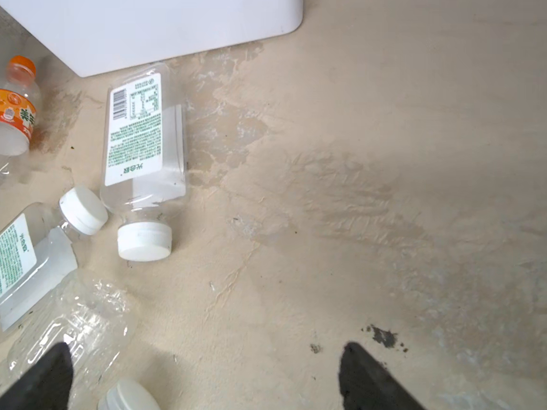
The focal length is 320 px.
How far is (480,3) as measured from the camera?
264 millimetres

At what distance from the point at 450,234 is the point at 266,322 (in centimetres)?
12.2

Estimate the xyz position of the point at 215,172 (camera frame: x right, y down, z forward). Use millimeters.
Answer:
(-49, -26, 265)

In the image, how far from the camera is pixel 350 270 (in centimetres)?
22.3

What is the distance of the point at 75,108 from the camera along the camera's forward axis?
1.086 feet

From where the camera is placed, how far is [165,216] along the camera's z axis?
0.26 meters

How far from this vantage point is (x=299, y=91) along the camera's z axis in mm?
273

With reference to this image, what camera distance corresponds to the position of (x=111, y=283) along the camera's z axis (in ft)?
0.83

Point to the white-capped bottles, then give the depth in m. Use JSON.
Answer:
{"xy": [143, 138], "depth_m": 0.240}

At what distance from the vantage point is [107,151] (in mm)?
245

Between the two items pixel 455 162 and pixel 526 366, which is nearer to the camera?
pixel 526 366

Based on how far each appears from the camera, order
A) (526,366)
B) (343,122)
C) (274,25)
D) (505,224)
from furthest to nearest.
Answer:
1. (274,25)
2. (343,122)
3. (505,224)
4. (526,366)

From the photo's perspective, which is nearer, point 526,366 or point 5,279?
point 526,366

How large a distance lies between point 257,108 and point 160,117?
3.28 inches

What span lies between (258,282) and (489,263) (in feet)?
0.43

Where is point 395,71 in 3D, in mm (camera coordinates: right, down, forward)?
(88, -95, 261)

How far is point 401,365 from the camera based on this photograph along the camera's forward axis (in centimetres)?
20.3

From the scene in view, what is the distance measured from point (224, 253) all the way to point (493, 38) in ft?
0.77
